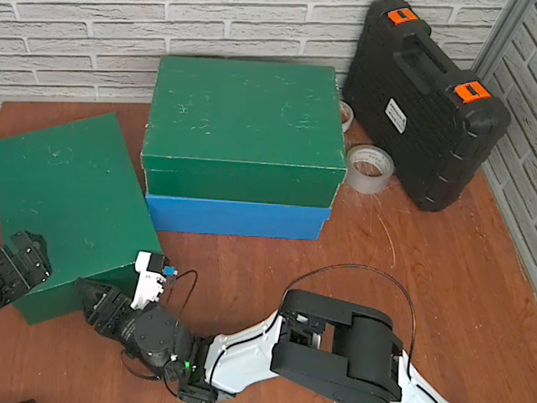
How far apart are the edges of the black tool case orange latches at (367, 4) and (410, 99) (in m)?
0.221
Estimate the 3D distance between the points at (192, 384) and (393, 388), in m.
0.278
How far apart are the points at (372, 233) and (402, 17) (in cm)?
42.8
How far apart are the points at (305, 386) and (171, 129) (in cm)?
46.8
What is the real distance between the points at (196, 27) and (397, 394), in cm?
82.1
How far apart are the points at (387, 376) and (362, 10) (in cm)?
78.2
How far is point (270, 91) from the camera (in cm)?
93.1
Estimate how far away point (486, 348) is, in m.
0.874
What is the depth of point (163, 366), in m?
0.691
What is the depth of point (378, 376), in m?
0.520
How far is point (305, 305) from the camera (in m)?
0.563
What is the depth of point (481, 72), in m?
1.168
